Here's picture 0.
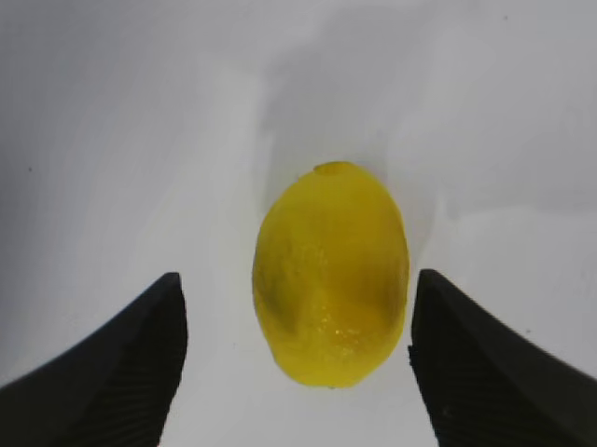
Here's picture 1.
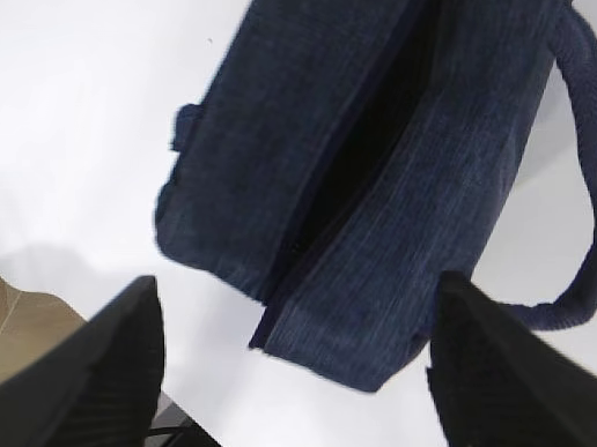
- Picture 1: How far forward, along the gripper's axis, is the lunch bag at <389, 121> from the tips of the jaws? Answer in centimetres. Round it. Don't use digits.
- nine centimetres
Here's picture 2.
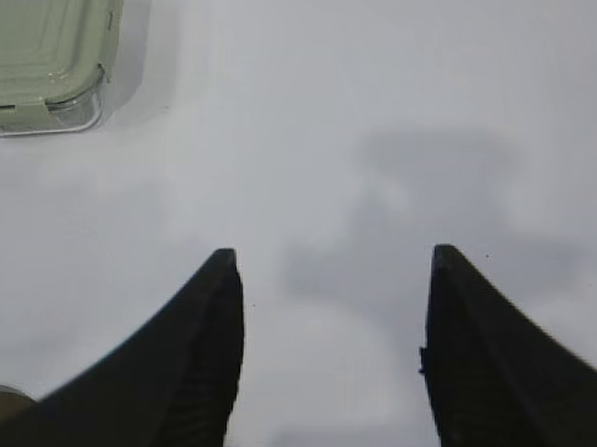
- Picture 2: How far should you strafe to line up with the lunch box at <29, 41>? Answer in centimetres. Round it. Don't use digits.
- left by eighteen centimetres
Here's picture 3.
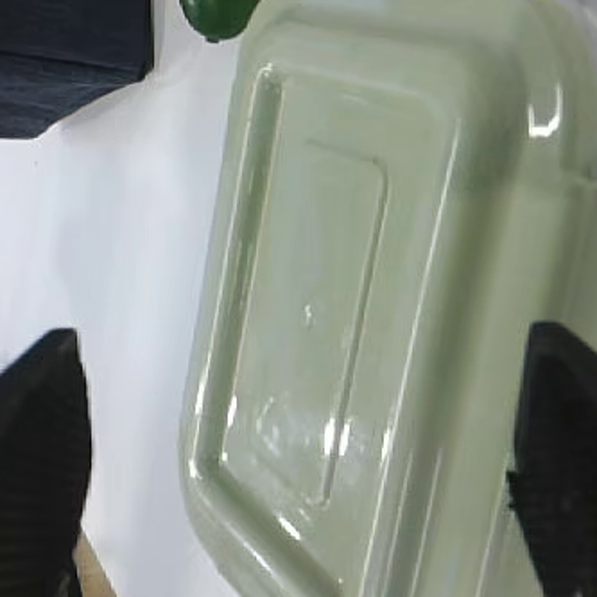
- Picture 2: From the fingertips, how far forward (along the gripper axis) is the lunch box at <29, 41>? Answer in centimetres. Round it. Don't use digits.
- twenty-eight centimetres
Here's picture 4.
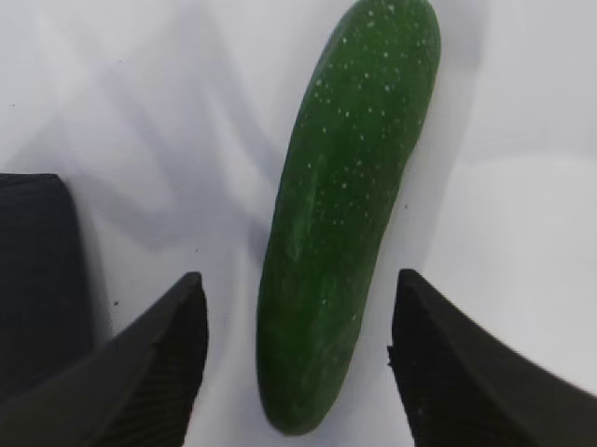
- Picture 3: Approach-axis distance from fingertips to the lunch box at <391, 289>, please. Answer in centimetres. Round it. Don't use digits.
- four centimetres
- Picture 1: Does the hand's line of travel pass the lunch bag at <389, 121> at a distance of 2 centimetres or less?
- nope
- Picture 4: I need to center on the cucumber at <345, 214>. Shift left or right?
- right
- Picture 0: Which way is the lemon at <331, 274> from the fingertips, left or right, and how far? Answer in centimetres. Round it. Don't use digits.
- right by one centimetre
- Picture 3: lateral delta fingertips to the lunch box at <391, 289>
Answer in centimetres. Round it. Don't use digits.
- right by two centimetres
